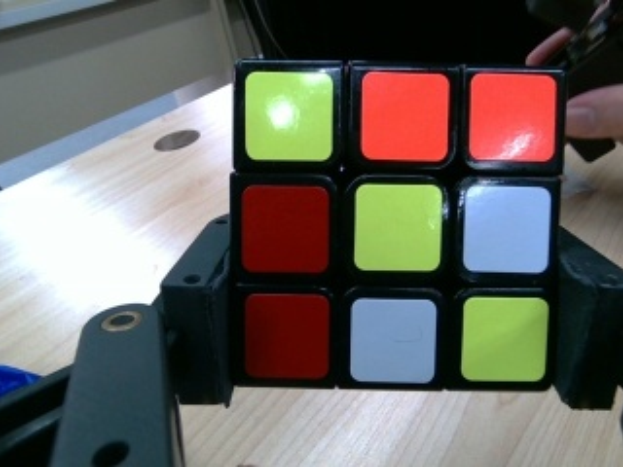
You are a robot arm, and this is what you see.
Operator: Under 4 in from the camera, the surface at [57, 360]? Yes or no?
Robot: No.
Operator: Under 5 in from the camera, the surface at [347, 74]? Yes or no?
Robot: Yes.
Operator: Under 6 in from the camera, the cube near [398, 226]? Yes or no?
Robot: Yes.
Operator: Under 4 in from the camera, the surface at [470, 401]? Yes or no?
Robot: No.
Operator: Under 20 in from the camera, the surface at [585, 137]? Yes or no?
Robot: Yes.
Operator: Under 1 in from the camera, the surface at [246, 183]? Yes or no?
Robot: No.
